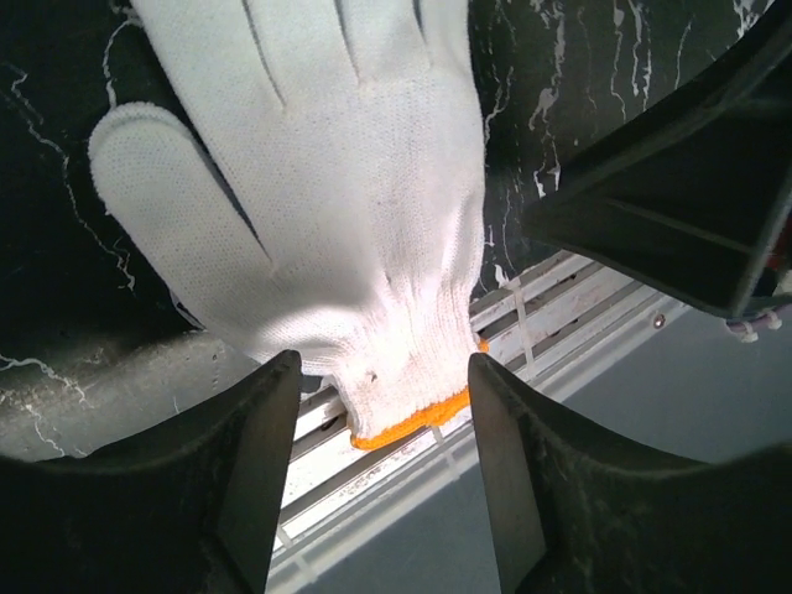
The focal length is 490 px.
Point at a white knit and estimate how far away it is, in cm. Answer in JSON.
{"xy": [334, 111], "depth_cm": 16.3}
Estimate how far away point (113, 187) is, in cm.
14.2
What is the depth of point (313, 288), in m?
0.174
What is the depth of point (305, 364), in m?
0.186
